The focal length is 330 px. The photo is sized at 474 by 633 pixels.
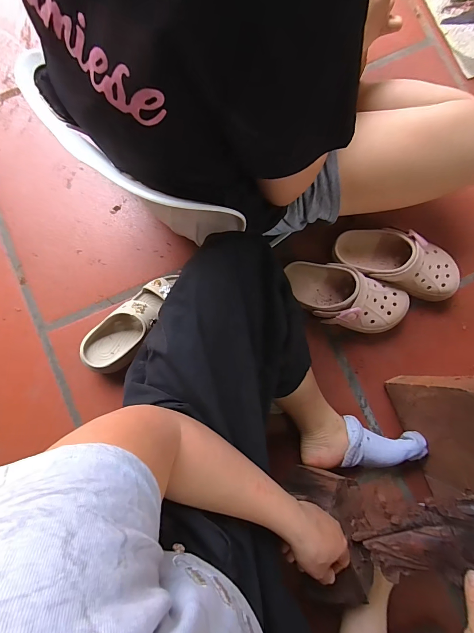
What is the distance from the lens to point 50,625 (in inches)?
3.98

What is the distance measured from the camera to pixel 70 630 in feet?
0.338

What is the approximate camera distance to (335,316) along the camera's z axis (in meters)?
0.603

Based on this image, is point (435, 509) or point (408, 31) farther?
point (408, 31)

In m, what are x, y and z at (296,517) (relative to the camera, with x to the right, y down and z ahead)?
(0.071, 0.237, 0.391)

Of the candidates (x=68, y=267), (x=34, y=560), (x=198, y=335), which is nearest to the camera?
(x=34, y=560)

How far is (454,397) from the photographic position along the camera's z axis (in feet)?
1.560

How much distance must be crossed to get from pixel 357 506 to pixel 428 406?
0.197 metres

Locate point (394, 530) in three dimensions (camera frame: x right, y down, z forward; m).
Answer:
(0.216, 0.293, 0.455)

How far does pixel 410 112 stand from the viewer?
0.510 m

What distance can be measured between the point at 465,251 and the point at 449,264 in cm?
15.8

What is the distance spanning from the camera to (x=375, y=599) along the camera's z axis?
0.533 m

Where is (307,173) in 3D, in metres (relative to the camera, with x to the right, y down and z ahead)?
(0.100, -0.201, 0.466)

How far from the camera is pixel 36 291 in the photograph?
67.1 centimetres

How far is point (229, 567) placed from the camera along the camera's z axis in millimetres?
315

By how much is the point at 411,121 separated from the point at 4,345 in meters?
0.827

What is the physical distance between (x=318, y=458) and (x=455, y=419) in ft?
0.736

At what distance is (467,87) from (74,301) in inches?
38.10

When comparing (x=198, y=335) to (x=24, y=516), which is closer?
(x=24, y=516)

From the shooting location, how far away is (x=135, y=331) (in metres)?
0.623

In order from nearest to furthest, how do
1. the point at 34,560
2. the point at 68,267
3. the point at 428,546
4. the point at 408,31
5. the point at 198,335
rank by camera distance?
the point at 34,560
the point at 198,335
the point at 428,546
the point at 68,267
the point at 408,31

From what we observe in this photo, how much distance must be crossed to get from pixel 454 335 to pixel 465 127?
38.0 centimetres

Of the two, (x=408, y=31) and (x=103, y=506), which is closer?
(x=103, y=506)
